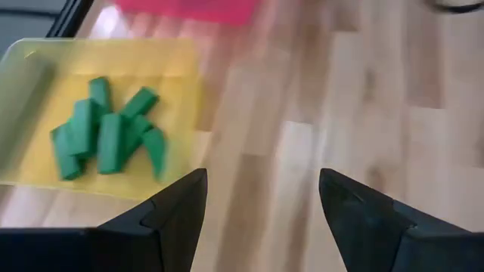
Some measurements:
What is the Euclidean distance from the gripper fingertips to the pink block at pixel <231, 11>?
=> Close to 31 centimetres.
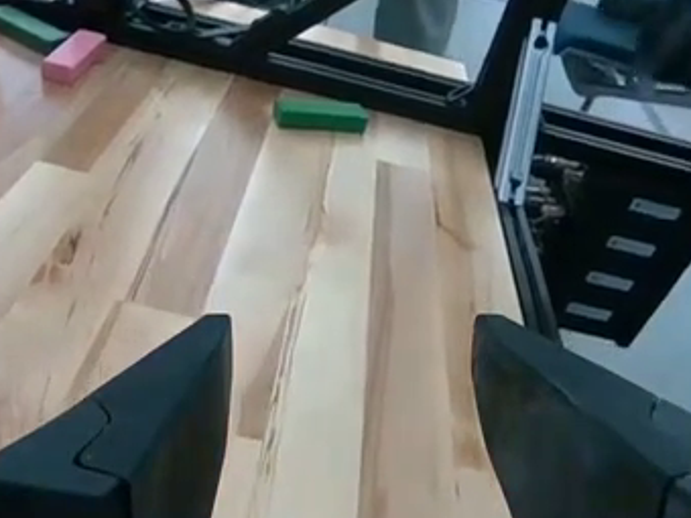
What is the Euclidean distance from the gripper fingertips to the green block at pixel <316, 114>?
=> Close to 43 centimetres.
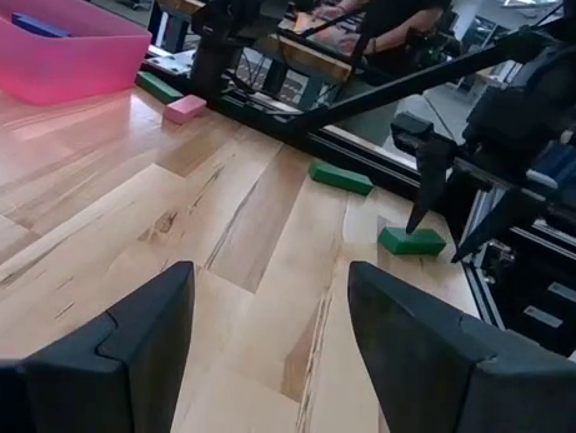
What is the Euclidean distance from the gripper fingertips to the pink block at pixel <181, 109>?
=> Close to 39 centimetres.
